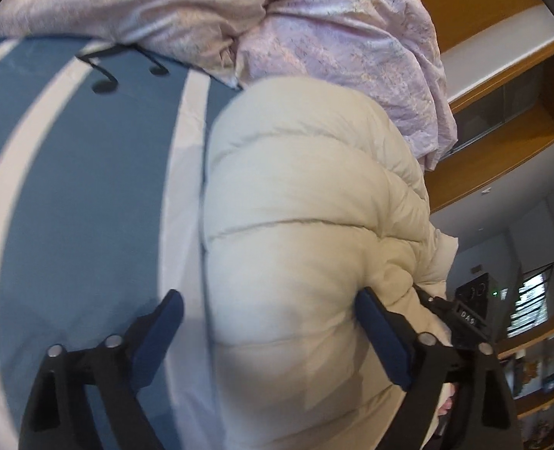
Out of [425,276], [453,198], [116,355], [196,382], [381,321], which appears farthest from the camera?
[453,198]

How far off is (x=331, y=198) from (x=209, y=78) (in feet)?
0.757

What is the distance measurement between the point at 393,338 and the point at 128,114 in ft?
0.742

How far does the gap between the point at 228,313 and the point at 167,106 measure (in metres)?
0.185

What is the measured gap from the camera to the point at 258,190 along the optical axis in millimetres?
123

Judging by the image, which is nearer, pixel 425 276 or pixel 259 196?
pixel 259 196

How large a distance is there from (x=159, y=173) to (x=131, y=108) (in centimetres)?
7.1

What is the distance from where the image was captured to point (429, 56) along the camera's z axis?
0.256 meters

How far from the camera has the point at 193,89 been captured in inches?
8.40

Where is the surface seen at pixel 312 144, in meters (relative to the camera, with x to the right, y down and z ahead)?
(0.020, -0.045, 0.127)

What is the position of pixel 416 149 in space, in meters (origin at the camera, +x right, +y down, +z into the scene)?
(0.259, -0.140, 0.368)

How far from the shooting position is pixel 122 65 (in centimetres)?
15.8

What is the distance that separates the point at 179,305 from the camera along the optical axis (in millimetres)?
108

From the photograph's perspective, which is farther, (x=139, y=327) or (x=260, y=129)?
(x=260, y=129)

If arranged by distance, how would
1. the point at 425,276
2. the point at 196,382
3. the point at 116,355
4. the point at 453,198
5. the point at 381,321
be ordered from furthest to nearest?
the point at 453,198, the point at 425,276, the point at 196,382, the point at 381,321, the point at 116,355

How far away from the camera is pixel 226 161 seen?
14.4 cm

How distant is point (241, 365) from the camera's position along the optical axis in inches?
3.96

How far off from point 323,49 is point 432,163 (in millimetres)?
426

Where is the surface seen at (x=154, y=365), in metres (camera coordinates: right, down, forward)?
(-0.049, 0.056, 0.072)

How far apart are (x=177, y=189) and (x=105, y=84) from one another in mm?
128

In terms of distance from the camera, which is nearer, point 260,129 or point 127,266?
point 127,266

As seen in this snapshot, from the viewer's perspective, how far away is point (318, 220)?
118 millimetres

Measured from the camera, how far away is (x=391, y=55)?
235mm
